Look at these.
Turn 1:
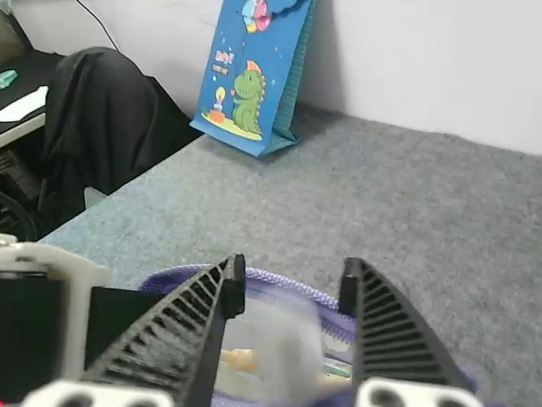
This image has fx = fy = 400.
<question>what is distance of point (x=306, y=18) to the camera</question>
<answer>50.7 centimeters</answer>
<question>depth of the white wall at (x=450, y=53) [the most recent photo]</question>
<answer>44.5 centimeters</answer>
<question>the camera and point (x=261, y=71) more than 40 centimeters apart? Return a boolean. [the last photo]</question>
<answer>True</answer>
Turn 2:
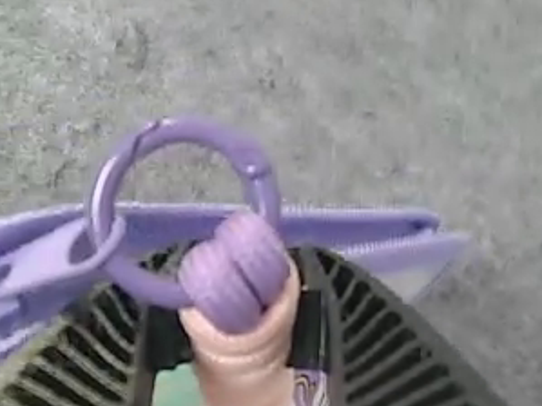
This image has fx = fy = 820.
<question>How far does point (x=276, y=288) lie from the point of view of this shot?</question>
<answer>12.0 centimeters</answer>
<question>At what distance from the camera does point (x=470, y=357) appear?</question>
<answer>34.9 centimeters</answer>
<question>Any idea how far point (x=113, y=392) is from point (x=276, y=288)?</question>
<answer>2.8 centimeters</answer>
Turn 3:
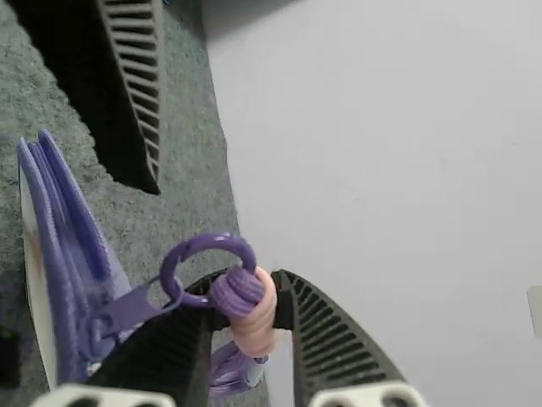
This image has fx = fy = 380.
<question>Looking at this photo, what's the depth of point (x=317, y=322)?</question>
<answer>9.9 centimeters</answer>
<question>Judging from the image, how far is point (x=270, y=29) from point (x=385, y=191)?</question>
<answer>25.7 centimeters</answer>
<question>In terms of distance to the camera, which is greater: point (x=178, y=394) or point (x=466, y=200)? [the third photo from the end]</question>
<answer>Point (x=466, y=200)</answer>
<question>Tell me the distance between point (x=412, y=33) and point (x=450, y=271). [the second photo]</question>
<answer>12.4 centimeters</answer>
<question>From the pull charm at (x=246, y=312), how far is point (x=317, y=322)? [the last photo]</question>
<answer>1.9 centimeters</answer>
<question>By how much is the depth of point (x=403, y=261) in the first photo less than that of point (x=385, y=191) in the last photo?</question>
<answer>6.8 centimeters</answer>
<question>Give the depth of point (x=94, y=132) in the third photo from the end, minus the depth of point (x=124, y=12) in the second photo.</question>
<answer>43.7 centimeters</answer>
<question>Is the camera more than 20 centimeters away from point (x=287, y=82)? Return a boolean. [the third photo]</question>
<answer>True</answer>
